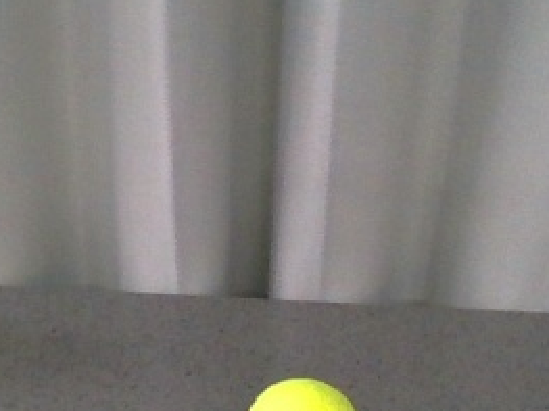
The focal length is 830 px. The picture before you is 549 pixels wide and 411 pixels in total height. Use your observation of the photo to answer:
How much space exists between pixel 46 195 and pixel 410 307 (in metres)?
0.313

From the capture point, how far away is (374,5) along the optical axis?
1.912 ft

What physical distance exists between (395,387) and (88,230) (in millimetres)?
288

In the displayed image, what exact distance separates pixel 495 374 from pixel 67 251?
363 millimetres

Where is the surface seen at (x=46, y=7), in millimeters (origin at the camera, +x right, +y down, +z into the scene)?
(-166, -144, 612)

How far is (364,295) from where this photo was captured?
0.702 m

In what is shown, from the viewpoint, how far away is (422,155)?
659 millimetres

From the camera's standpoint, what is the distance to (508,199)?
661 millimetres

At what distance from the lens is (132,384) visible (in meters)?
0.569

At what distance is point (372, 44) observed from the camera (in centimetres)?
59.5

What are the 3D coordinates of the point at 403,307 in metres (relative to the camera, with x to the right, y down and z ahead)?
(0.106, 0.085, 0.688)

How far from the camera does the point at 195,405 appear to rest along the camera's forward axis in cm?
55.3

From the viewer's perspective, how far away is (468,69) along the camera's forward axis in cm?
62.9

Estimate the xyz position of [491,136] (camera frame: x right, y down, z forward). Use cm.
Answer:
(16.3, -5.1, 64.5)

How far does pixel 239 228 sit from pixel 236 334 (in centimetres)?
9.5

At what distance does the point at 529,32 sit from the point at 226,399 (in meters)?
0.332

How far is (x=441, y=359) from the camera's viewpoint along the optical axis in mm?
622

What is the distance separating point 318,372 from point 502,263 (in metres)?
0.192
